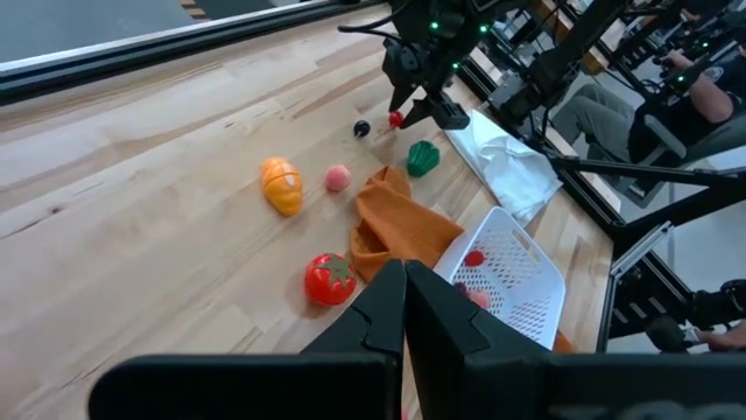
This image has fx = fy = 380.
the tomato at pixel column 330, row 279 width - 49mm
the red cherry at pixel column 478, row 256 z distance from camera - 540mm
